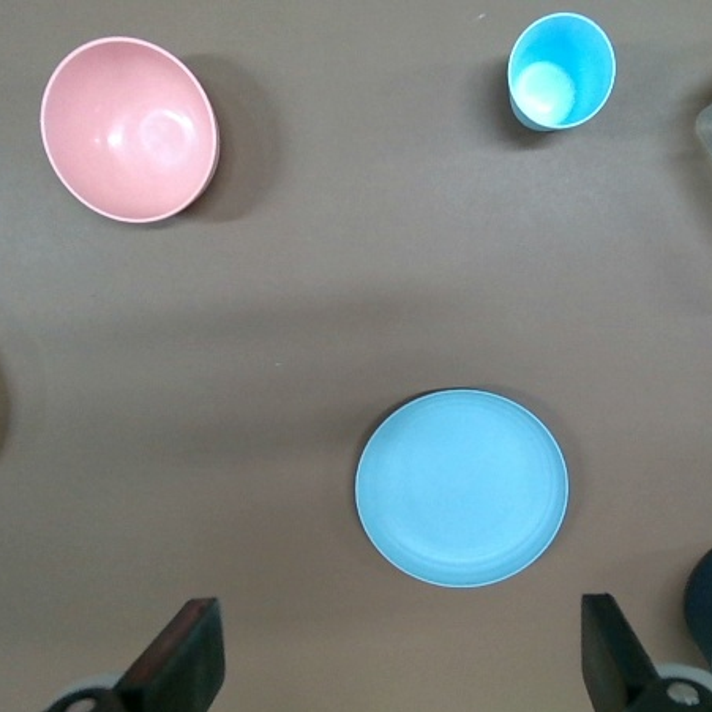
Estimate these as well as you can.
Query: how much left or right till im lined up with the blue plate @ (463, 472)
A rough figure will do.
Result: Measured left/right from the fingertips, the blue plate sits 3 centimeters right.
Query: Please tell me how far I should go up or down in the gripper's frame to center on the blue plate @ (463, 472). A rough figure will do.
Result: For the arm to point straight at the blue plate @ (463, 472), its up/down shift in the tool frame is 8 centimeters down.
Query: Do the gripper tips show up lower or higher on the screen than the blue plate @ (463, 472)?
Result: In the picture, the gripper tips appear lower than the blue plate @ (463, 472).
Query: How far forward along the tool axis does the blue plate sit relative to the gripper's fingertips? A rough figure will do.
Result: Along the tool axis, the blue plate sits beyond the tool tip by 41 centimeters.
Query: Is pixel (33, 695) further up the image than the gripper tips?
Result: No.
